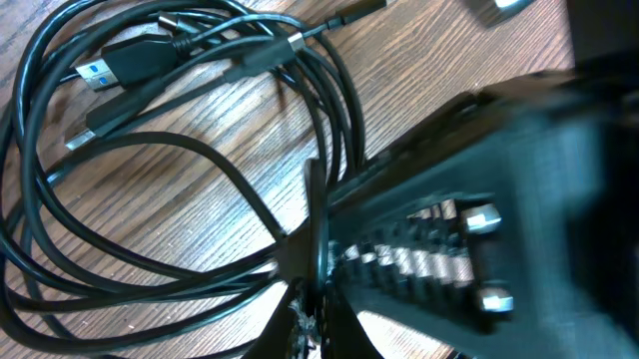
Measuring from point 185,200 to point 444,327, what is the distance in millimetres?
145

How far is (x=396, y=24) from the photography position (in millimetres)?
205

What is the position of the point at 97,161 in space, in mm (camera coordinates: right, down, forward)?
(-108, -9, 155)

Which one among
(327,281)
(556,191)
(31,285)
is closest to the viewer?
(556,191)

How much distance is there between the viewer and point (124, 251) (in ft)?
0.55

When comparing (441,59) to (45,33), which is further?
(441,59)

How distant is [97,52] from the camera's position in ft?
0.47

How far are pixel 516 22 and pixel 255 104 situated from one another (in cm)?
21.7

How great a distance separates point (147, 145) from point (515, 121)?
0.527 feet

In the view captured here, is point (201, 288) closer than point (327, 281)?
No

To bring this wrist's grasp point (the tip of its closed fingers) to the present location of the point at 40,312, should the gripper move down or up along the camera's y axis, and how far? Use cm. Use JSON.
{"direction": "down", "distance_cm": 2.9}

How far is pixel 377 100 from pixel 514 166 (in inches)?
6.25

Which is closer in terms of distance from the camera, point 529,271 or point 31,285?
point 529,271

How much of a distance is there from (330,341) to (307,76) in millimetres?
150

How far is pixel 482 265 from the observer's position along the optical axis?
0.257ft

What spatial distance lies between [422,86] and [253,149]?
0.418 ft

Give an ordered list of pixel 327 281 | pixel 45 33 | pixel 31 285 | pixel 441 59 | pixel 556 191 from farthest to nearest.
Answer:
1. pixel 441 59
2. pixel 31 285
3. pixel 45 33
4. pixel 327 281
5. pixel 556 191

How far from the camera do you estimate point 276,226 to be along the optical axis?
199 millimetres

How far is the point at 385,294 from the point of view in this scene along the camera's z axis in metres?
0.09

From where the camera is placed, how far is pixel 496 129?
2.60 inches

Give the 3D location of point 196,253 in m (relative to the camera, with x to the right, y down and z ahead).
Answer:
(-0.073, 0.043, 0.191)

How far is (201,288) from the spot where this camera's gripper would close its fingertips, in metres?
0.10

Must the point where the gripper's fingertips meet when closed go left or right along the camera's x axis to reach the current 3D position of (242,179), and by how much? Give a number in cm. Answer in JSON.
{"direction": "left", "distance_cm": 4.3}

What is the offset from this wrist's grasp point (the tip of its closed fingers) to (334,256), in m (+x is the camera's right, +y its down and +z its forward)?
(0.005, -0.011, 0.001)

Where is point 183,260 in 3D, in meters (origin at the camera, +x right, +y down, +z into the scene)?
(-0.080, 0.047, 0.188)

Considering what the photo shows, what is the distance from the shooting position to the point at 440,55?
0.23 m

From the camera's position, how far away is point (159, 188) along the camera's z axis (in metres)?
0.17
